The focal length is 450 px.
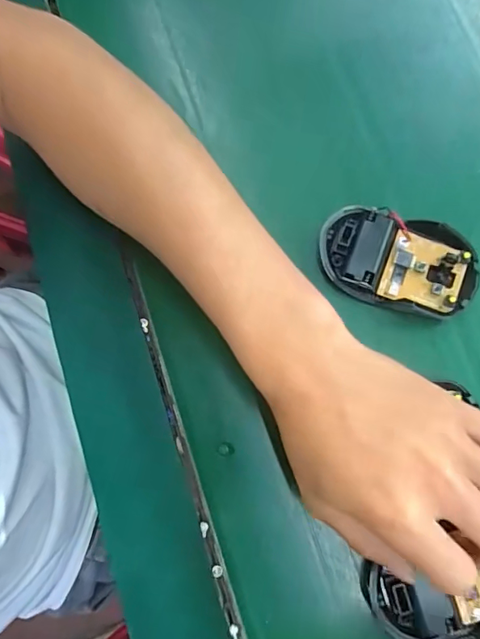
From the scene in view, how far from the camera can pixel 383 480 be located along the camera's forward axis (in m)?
0.18

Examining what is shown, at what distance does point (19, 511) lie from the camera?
0.35 metres

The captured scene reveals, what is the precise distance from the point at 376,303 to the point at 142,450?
0.543ft

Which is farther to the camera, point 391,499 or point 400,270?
point 400,270

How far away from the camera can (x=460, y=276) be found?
271mm

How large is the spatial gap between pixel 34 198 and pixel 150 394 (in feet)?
0.47

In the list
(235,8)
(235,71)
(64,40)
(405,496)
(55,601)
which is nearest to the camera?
(405,496)

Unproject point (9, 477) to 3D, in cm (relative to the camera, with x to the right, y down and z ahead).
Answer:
(-17.3, 12.1, 35.4)

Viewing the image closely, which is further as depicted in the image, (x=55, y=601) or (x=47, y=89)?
(x=55, y=601)

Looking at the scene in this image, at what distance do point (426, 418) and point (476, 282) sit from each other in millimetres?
119

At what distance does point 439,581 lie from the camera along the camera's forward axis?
18.0cm

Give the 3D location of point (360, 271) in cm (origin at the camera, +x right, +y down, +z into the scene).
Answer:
(7.3, -2.8, 26.9)

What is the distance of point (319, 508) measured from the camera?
20.4cm

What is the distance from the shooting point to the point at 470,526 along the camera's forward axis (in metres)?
0.18

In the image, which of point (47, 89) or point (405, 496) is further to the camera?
point (47, 89)

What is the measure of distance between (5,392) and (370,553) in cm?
28.7

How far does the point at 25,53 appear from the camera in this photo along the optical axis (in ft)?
0.76

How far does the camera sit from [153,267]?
28.2 centimetres

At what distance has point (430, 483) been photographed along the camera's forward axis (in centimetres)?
17.5

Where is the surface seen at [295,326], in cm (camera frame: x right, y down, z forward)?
(2.6, 0.4, 20.4)

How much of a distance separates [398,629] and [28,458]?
0.952ft

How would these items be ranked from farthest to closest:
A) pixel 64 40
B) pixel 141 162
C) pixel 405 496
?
1. pixel 64 40
2. pixel 141 162
3. pixel 405 496
